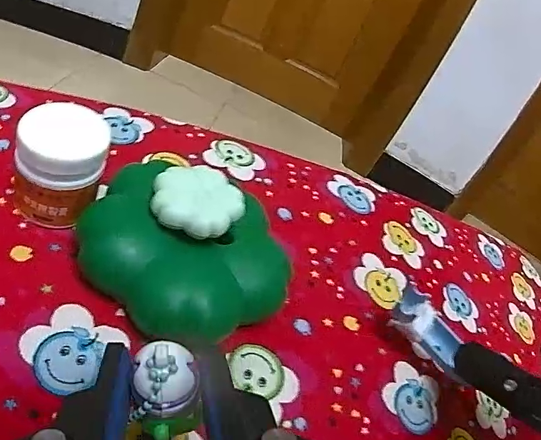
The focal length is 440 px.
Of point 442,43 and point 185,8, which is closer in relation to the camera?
point 442,43

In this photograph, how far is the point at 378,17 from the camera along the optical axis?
1434 millimetres

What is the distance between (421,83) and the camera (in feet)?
4.474

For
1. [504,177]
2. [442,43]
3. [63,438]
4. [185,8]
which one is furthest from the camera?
[504,177]

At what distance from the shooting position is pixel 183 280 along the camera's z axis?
6.33 inches

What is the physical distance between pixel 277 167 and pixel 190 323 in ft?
0.489

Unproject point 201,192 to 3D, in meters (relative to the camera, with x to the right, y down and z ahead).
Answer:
(-0.028, -0.011, 0.177)

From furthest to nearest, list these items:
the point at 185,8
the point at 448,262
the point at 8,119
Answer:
the point at 185,8, the point at 448,262, the point at 8,119

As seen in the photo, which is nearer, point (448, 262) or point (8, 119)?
point (8, 119)

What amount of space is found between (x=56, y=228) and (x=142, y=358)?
0.316 ft

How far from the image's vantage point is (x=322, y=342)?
0.199 meters

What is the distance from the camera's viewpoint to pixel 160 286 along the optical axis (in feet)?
0.515

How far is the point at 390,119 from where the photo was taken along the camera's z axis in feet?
4.803

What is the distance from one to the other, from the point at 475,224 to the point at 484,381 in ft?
6.012

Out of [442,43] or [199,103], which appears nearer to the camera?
[442,43]

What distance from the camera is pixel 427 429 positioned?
0.189 meters

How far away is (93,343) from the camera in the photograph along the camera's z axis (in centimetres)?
14.8

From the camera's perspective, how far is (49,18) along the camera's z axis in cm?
137.4

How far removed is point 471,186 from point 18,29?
181.5cm

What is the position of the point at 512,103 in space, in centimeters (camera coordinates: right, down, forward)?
(86.4, -40.4, 133.4)

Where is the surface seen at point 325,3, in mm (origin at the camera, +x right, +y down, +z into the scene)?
(229, -767, 1443)

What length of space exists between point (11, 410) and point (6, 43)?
158.3 cm

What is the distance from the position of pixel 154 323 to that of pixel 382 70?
158.9cm
